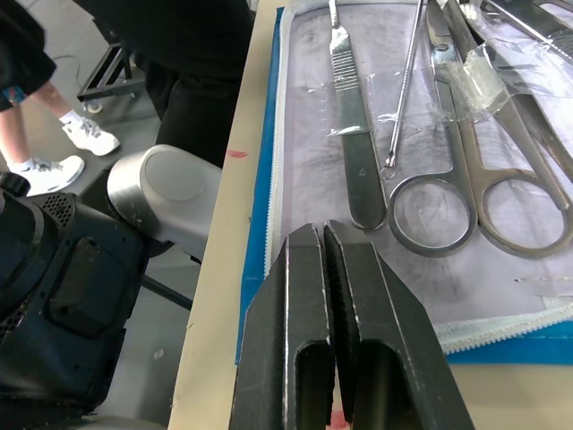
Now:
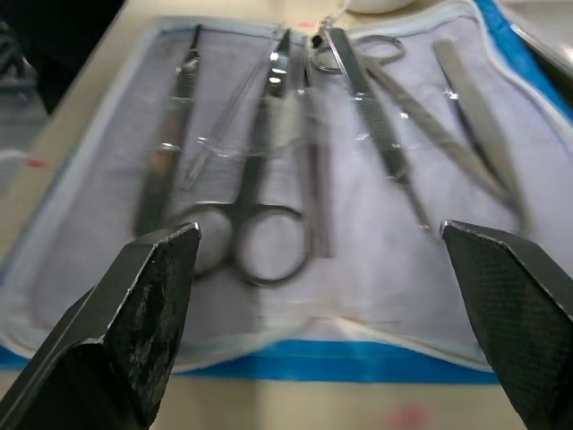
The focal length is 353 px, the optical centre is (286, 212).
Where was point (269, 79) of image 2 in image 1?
[433, 43]
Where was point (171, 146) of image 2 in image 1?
[359, 127]
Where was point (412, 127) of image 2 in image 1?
out of view
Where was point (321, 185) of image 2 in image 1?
[547, 146]
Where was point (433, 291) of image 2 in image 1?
out of view
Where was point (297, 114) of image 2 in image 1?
[485, 72]
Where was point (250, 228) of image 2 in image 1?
[477, 200]
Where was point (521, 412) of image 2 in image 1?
on the gripper
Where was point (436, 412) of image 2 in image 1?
out of view
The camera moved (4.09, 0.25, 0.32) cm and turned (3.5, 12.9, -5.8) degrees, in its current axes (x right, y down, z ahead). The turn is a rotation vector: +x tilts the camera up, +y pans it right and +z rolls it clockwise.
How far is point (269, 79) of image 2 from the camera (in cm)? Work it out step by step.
In image 1: (433, 43)
Lens distortion: small
With the camera's turn undone = (433, 43) rotated by (-3.5, -12.9, 5.8) degrees = (358, 89)
Disparity in x = 358 − 269 = 89 px
Pixels from centre = 358 − 286 = 72 px
Depth = (focal length × move right − pixels from centre × move ahead) ÷ disparity = (353 × 4.09 − 72 × 0.32) ÷ 89 = (1443.77 − 23.04) ÷ 89 = 1420.73 ÷ 89 = 16.0 cm
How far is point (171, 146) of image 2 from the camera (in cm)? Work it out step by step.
In image 1: (359, 127)
Lens distortion: small
With the camera's turn undone = (359, 127) rotated by (-3.5, -12.9, 5.8) degrees = (285, 155)
Disparity in x = 285 − 171 = 114 px
Pixels from centre = 285 − 286 = -1 px
Depth = (focal length × move right − pixels from centre × move ahead) ÷ disparity = (353 × 4.09 − (-1) × 0.32) ÷ 114 = (1443.77 − (-0.32)) ÷ 114 = 1444.09 ÷ 114 = 12.7 cm
